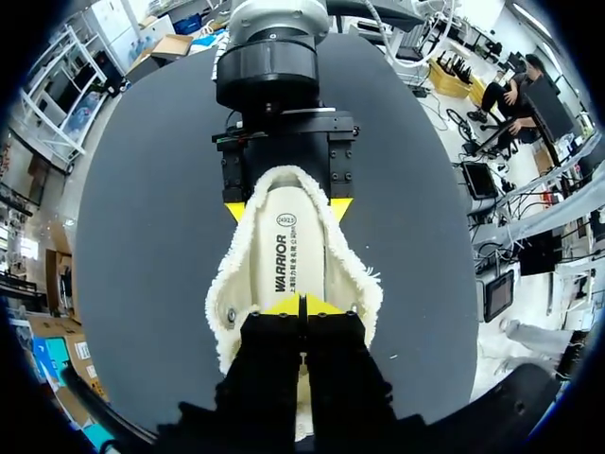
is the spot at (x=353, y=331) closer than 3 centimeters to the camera nope
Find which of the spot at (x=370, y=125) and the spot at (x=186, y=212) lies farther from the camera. the spot at (x=370, y=125)
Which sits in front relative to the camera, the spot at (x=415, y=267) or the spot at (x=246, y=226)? the spot at (x=246, y=226)
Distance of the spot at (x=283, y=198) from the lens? 17.4 centimeters
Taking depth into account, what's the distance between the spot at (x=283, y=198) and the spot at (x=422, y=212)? 16.2 centimeters
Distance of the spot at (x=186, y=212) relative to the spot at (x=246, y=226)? 11.4 centimeters
